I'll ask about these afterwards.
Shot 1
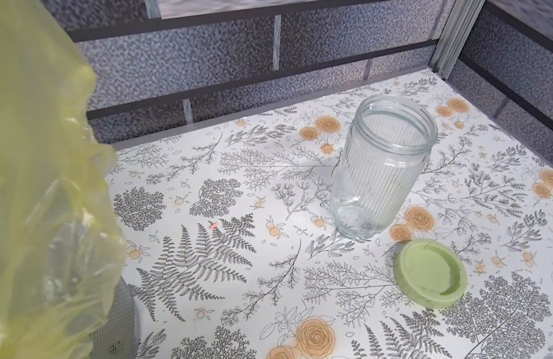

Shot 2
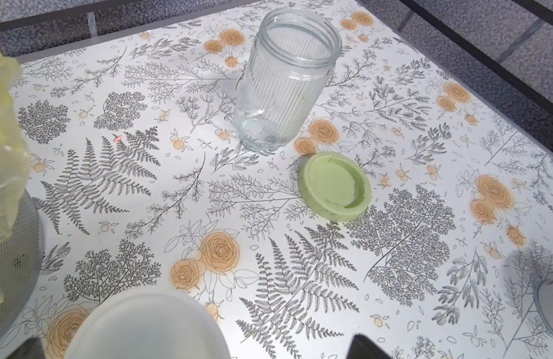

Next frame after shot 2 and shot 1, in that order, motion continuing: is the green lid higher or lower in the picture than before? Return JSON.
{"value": "lower"}
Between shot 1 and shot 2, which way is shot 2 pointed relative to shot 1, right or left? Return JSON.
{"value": "right"}
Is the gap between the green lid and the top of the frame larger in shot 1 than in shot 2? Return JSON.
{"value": "yes"}
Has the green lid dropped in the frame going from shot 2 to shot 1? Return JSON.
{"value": "yes"}
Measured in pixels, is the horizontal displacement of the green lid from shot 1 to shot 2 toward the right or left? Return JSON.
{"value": "left"}
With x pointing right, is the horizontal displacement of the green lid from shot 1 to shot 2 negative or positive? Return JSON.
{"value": "negative"}
